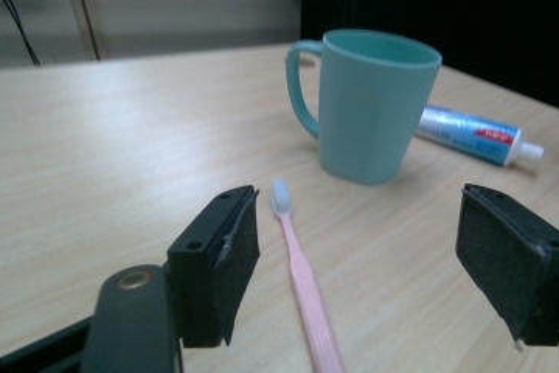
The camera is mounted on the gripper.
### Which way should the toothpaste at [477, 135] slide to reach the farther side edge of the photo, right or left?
left

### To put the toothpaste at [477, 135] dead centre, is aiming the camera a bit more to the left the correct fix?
no

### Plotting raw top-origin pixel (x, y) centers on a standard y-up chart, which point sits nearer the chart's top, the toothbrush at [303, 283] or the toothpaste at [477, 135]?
the toothbrush

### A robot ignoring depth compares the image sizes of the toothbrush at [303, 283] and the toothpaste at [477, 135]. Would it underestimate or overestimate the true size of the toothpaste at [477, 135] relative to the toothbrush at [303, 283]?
underestimate

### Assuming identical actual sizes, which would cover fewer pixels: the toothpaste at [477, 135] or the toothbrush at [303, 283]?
the toothpaste

